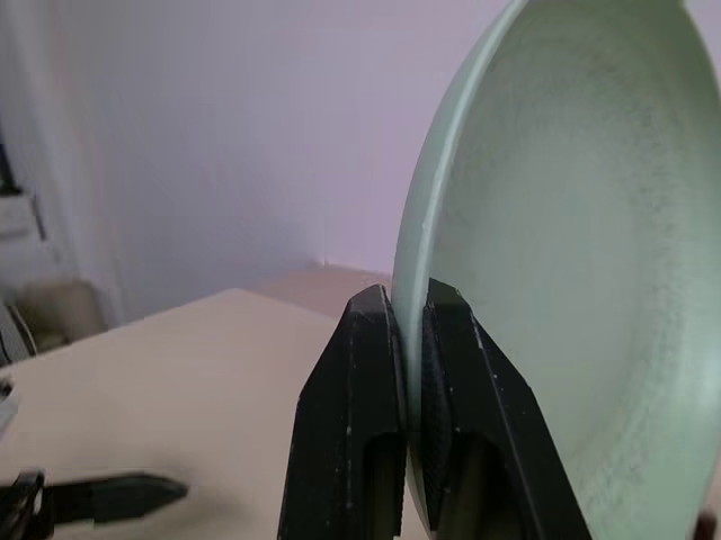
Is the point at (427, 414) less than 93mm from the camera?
Yes
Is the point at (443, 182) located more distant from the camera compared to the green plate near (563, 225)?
No
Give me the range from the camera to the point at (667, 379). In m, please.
Its depth is about 0.177m.
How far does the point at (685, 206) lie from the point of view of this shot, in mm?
Estimated at 173mm.
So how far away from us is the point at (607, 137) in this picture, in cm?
That's 14.7cm.
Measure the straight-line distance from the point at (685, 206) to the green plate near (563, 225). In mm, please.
approx 76mm
